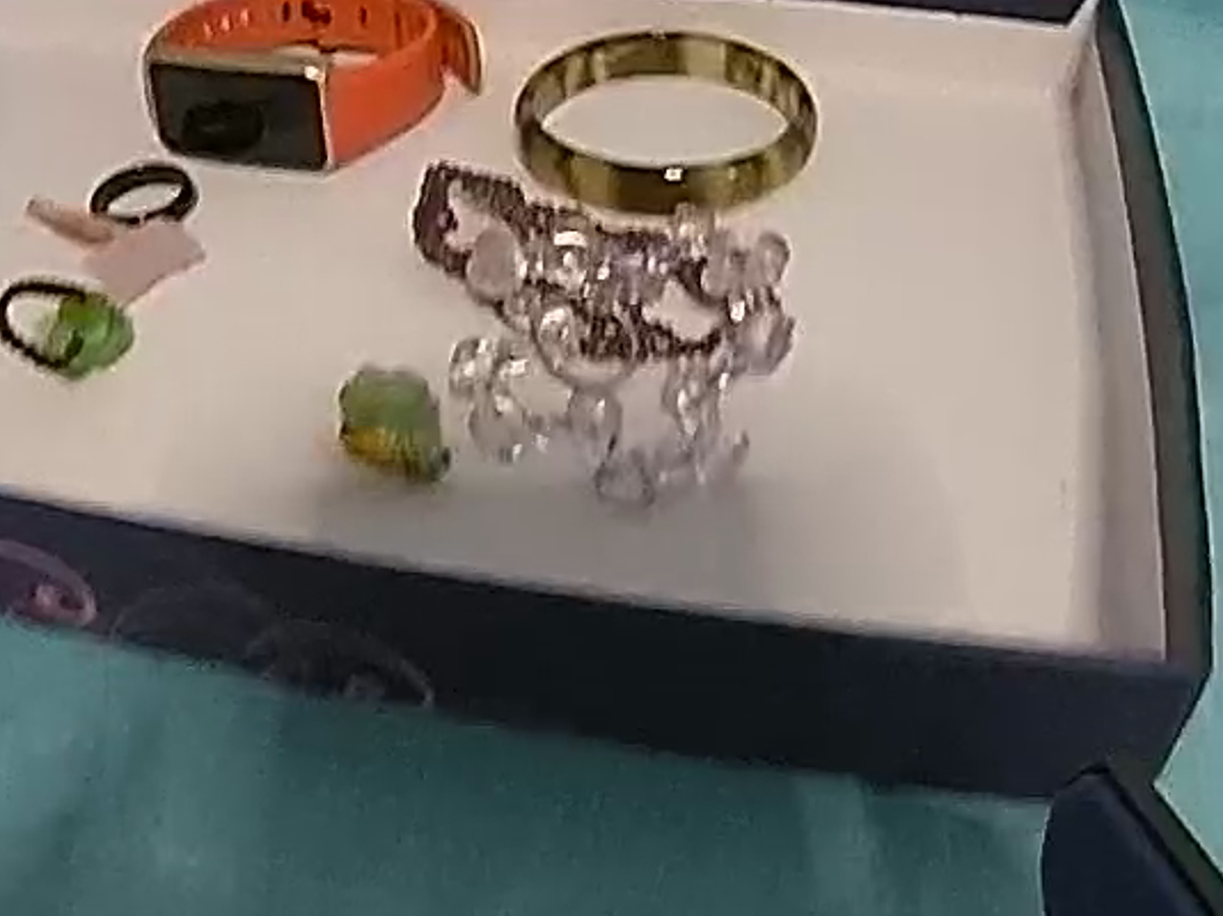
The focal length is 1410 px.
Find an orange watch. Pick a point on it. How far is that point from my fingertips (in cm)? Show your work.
Where the fingertips would meet: at (479, 787), depth ≈ 12.9 cm
Orange watch: at (273, 69), depth ≈ 27.5 cm
Forward = object depth - fingertip depth = 27.5 - 12.9 = 14.6 cm
Right of the fingertips ≈ -4.0 cm
Down from the fingertips ≈ -10.3 cm
Total distance = √(forward² + right² + down²) = √(14.6² + (-4.0)² + (-10.3)²) = 18.3 cm
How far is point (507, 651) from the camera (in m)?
0.172
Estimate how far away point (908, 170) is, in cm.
27.1
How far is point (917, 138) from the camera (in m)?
0.278
